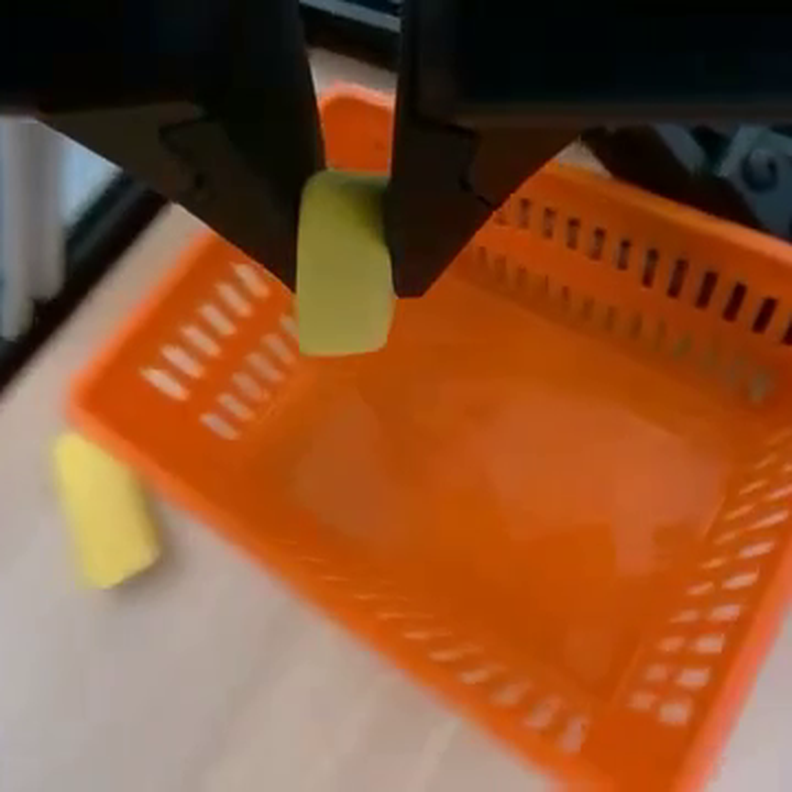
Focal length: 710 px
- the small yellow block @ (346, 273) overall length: 0.022 m.
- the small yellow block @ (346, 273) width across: 0.011 m.
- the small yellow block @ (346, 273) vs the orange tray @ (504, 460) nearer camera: The small yellow block.
